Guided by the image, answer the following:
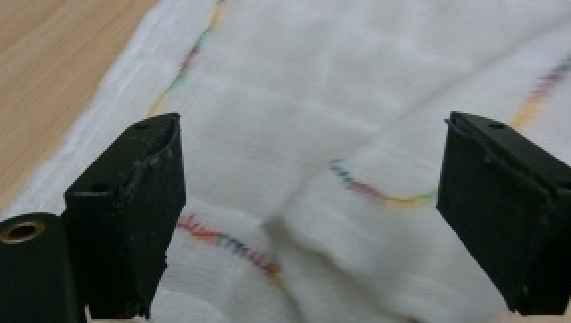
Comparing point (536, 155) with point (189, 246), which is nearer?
point (536, 155)

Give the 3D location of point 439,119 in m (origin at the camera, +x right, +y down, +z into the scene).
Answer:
(0.059, -0.016, 0.165)

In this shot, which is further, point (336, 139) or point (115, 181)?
point (336, 139)

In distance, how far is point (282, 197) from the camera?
15.3 centimetres

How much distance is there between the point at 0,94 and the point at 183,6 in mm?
85

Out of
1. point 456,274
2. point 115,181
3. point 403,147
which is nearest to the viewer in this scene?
point 115,181

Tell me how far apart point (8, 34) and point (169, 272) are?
5.36 inches

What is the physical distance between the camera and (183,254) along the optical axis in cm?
14.4

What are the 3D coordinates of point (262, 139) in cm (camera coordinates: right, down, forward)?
(-0.9, -0.8, 16.3)

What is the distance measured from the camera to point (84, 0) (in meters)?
0.199

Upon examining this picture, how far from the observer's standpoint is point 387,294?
137mm

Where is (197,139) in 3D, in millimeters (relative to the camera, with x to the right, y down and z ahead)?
(-34, -8, 164)

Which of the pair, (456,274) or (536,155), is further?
(456,274)

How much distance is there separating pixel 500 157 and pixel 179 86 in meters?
0.128

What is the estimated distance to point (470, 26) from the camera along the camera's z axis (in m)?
0.188

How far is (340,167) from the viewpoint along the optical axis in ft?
0.515

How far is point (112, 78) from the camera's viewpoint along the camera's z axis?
0.585ft

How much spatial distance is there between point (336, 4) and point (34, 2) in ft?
0.462

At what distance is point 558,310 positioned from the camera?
0.079m

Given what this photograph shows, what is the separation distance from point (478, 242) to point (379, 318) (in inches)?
2.06

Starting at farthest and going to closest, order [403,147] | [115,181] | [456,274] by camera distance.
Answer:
[403,147] → [456,274] → [115,181]

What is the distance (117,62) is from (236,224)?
0.091 metres

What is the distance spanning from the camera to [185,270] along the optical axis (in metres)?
0.141
